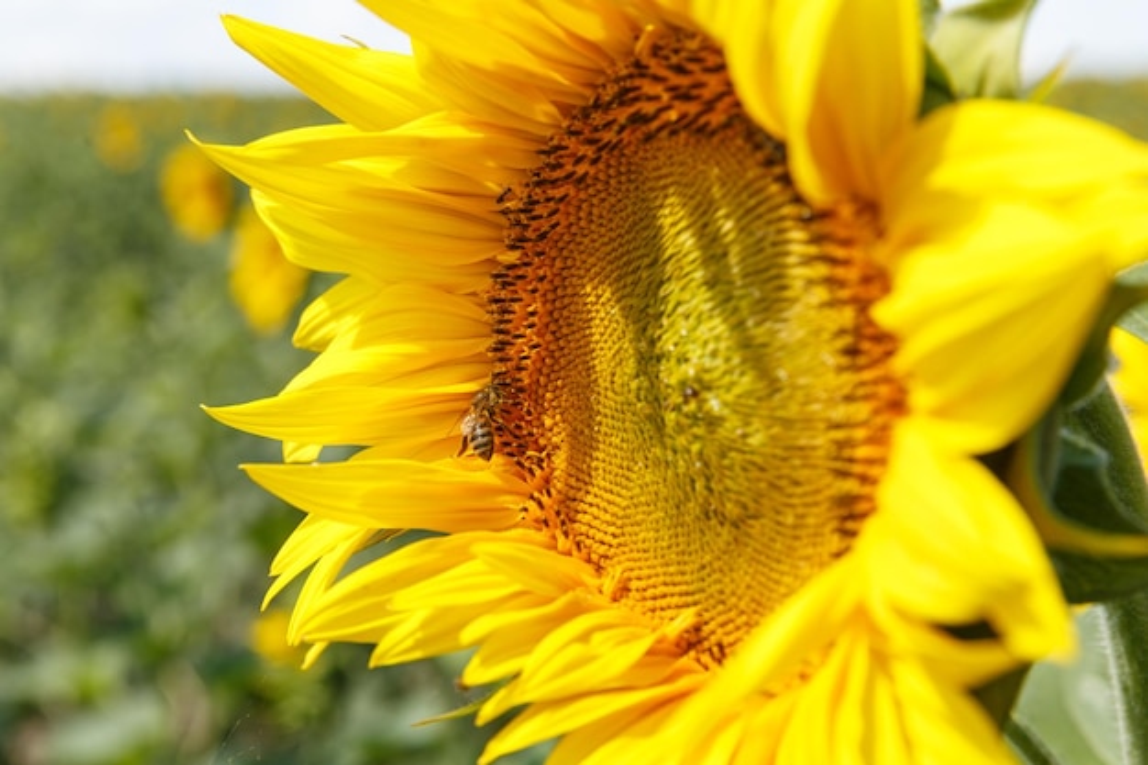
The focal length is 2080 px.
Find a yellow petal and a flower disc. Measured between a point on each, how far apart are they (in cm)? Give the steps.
Yellow petal: at (398, 492), depth: about 38.1 cm
Flower disc: at (688, 351), depth: about 34.8 cm
Gap in the image plane: about 5.7 cm
Depth gap = 38.1 - 34.8 = 3.3 cm
Straight-line distance = sqrt(gap in the image plane^2 + depth gap^2) = sqrt(5.7^2 + 3.3^2) = 6.6 cm
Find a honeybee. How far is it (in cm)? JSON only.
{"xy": [481, 422], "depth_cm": 39.8}
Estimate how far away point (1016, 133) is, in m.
0.291
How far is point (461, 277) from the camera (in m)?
0.405
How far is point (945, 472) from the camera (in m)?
0.292
